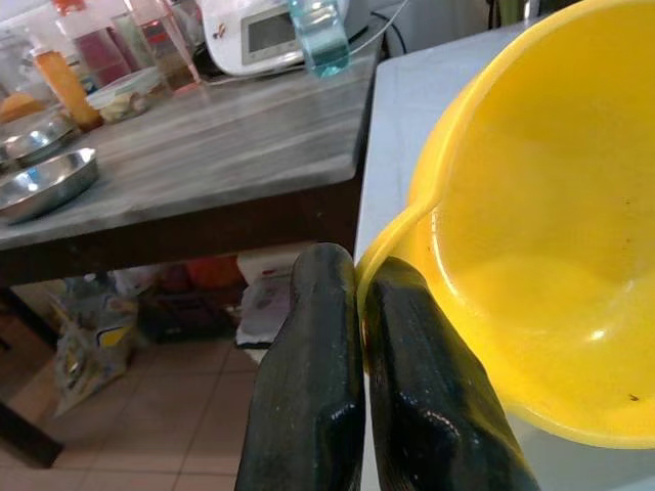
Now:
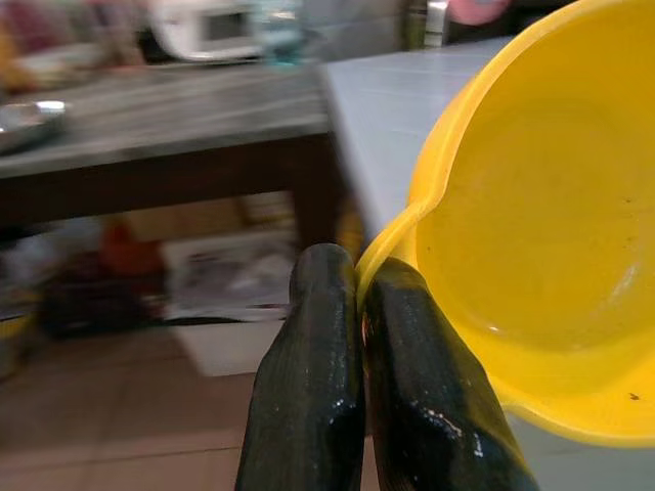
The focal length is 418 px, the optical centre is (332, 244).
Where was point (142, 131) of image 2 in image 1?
[155, 184]
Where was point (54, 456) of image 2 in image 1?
[149, 462]
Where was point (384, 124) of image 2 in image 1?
hidden
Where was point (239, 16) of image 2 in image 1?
[289, 15]
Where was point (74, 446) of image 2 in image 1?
[165, 454]
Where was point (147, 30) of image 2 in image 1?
[202, 42]
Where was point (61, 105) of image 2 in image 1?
[91, 153]
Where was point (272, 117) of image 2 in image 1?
[287, 161]
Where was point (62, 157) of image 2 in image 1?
[76, 222]
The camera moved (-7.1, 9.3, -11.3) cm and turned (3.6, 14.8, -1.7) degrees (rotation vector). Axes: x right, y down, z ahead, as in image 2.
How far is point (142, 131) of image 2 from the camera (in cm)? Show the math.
In image 1: (155, 184)
Lens distortion: small
With the camera's turn undone = (155, 184) rotated by (-3.6, -14.8, 1.7) degrees = (13, 195)
Shift in x = 13 - 142 = -129 px
Pixels from centre = 13 - 332 = -319 px
Depth = (focal length * move right - pixels from centre * move ahead) / shift = (418 * (-7.1) - (-319) * (-11.3)) / (-129) = (-2967.8 - 3604.7) / (-129) = -6572.5 / (-129) = 50.9 cm
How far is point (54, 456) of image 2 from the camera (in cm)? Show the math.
In image 1: (149, 462)
Lens distortion: small
With the camera's turn undone = (149, 462) rotated by (-3.6, -14.8, 1.7) degrees = (-20, 531)
Shift in y = 531 - 456 = 75 px
Pixels from centre = 531 - 244 = 287 px
Depth = (focal length * move down - pixels from centre * move ahead) / shift = (418 * 9.3 - 287 * (-11.3)) / 75 = (3887.4 - (-3243.1)) / 75 = 7130.5 / 75 = 95.1 cm
